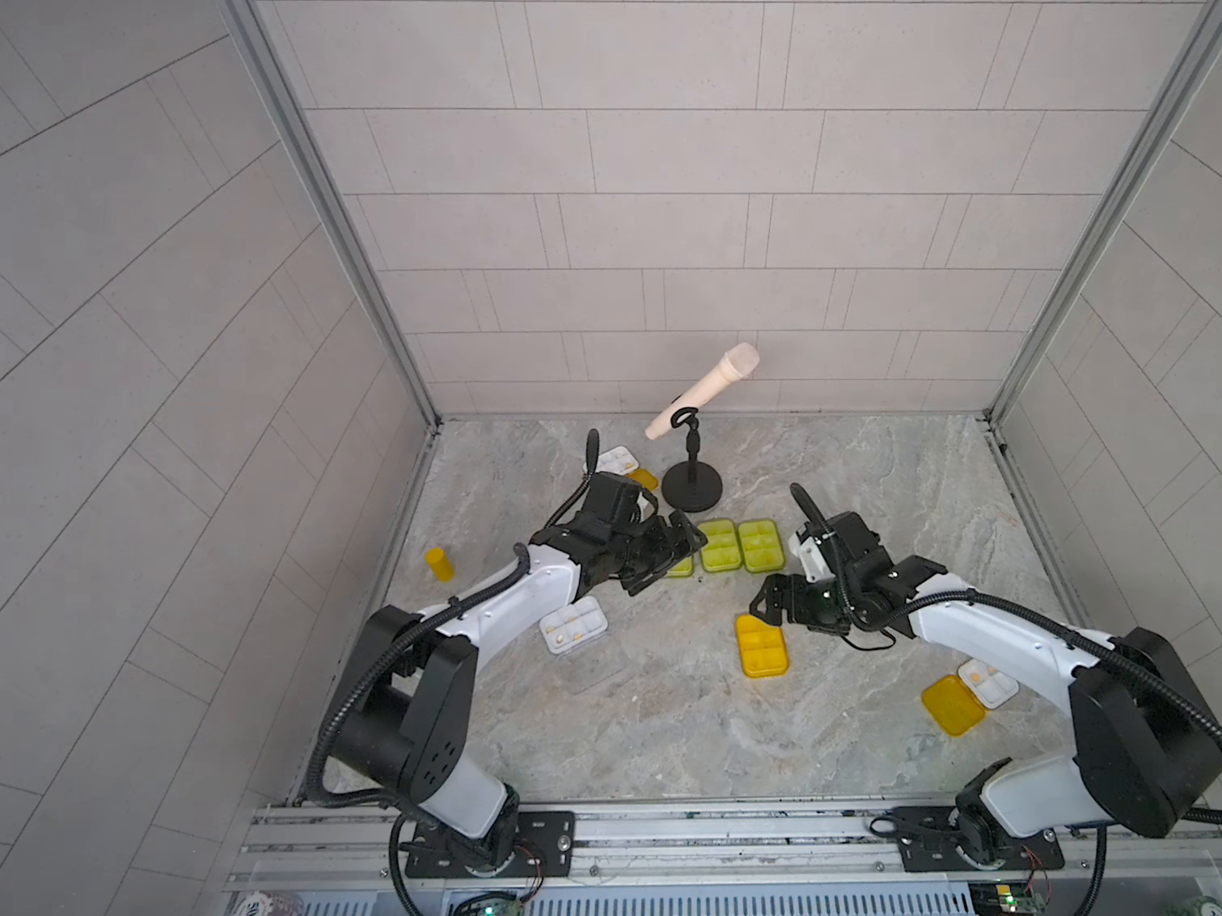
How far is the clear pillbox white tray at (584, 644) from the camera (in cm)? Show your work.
True size ≈ 8.7 cm
Opposite edges: (557, 658), (611, 631)
Size in the image = √((611 − 557)² + (658 − 631)²) = 60 px
Focal length ≈ 600 px
Depth = focal length × true size ÷ size in the image = 600 × 8.7 ÷ 60 = 87.0 cm
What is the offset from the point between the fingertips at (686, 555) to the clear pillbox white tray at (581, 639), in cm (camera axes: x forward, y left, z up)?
1.7, 15.8, -13.1
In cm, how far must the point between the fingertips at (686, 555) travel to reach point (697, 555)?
12.4
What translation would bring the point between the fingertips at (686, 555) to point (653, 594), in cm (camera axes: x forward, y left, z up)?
8.3, 5.3, -7.7
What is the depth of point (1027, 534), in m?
1.053
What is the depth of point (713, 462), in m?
1.150
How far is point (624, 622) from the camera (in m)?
0.936
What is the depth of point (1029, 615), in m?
0.532
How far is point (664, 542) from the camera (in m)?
0.787
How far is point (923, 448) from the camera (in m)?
1.179
